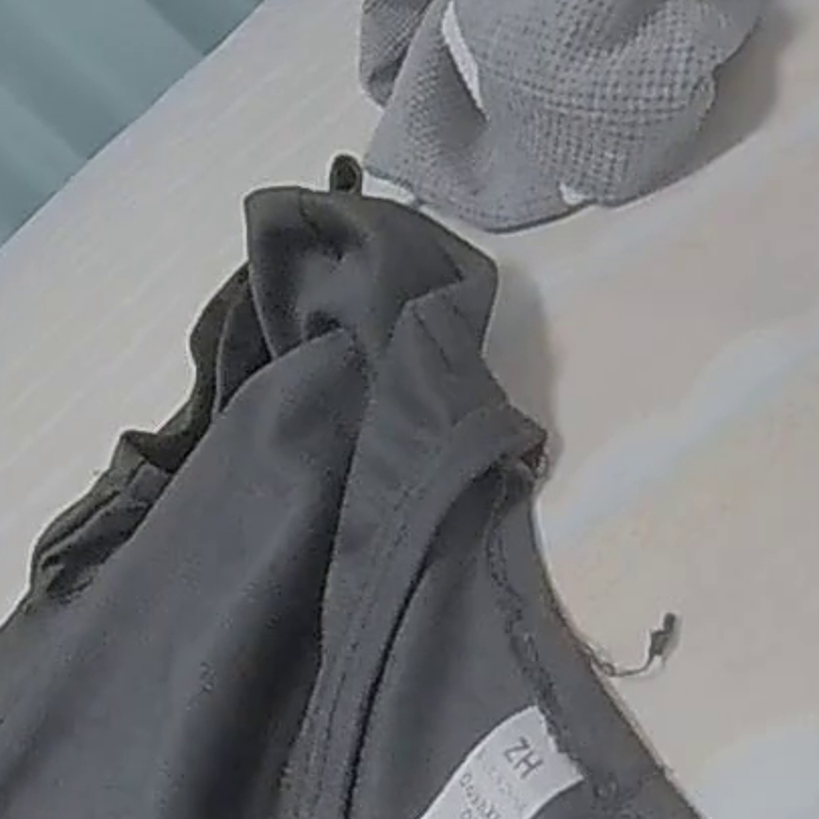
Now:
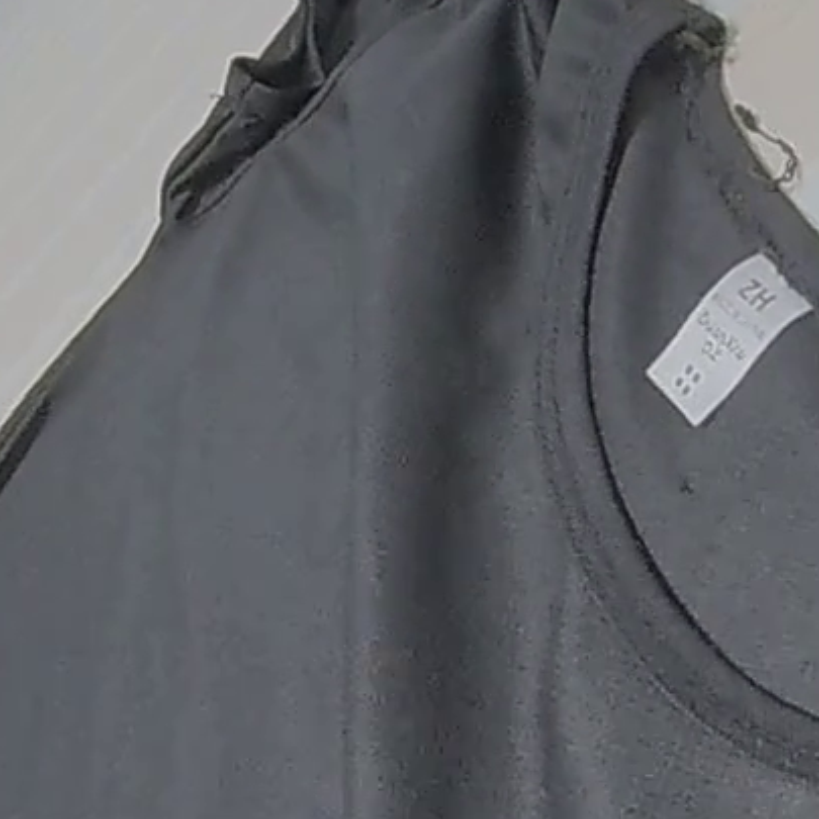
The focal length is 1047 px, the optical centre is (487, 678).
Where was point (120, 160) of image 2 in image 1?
[6, 522]
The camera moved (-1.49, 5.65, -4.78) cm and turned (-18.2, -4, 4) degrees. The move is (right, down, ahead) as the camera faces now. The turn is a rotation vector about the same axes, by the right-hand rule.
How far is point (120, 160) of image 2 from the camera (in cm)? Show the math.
Match in image 1: (6, 522)
Lens distortion: too large to triangulate
Depth by eye ≈ 44.3 cm
